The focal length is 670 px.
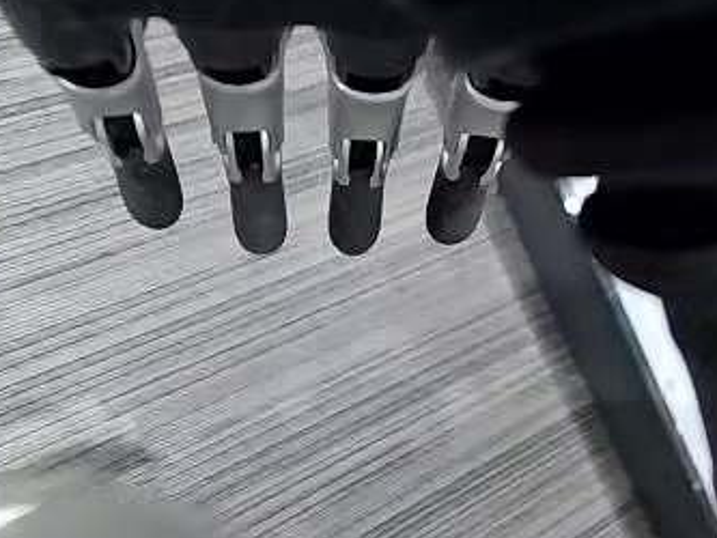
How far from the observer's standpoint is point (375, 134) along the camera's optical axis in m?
0.157

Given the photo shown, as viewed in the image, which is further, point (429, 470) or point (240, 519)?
point (429, 470)

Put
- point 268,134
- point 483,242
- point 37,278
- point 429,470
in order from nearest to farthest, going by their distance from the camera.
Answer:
point 268,134 → point 37,278 → point 429,470 → point 483,242

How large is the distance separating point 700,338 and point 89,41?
9.0 centimetres

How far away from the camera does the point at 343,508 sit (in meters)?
0.581

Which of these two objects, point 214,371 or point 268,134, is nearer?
point 268,134

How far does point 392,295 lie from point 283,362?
128 millimetres

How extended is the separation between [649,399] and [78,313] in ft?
1.619

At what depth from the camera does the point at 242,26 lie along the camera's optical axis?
87 mm

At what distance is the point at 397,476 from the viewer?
609 millimetres

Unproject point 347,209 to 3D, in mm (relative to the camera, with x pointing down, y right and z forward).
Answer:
(-15, -3, 184)

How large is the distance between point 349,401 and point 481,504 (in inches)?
6.60

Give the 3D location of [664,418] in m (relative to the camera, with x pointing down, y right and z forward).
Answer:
(0.131, 0.266, 0.587)

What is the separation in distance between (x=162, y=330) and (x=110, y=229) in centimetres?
9.4

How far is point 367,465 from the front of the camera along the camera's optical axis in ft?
1.969

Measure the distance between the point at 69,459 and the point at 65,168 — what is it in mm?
238

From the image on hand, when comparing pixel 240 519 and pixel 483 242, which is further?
pixel 483 242

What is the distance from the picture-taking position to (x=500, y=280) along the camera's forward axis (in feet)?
2.296

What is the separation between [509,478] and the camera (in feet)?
2.138

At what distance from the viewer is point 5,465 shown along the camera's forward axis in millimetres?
498

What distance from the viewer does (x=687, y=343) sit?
7.9 centimetres

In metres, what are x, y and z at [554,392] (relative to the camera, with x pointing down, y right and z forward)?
(0.129, 0.202, 0.693)

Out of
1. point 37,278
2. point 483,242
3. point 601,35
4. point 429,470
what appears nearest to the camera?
point 601,35
